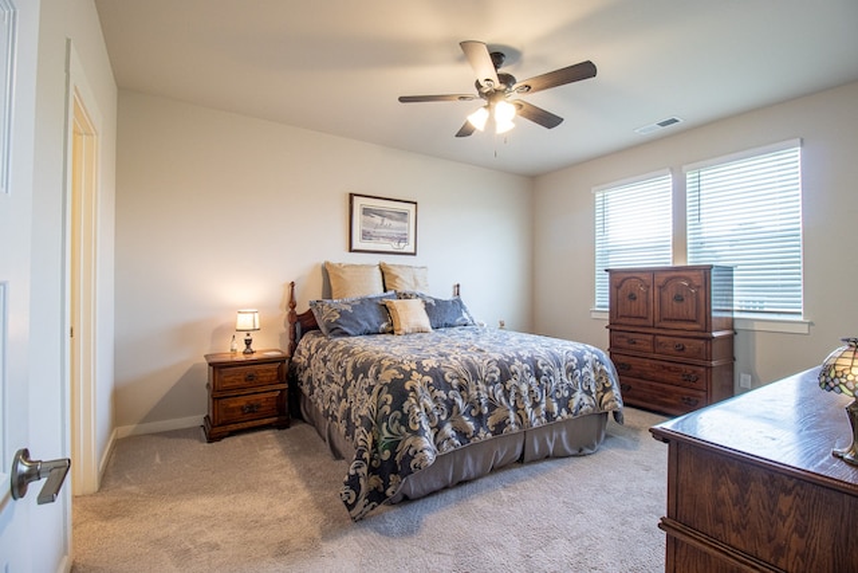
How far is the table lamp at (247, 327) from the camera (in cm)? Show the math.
Opposite edges: (247, 309), (247, 353)
Actual size: about 36.3 cm
Size in pixels = 353 - 309 = 44 px
Focal length: about 390 px
Depth = focal length * actual size / size in pixels = 390 * 36.3 / 44 = 321.7 cm
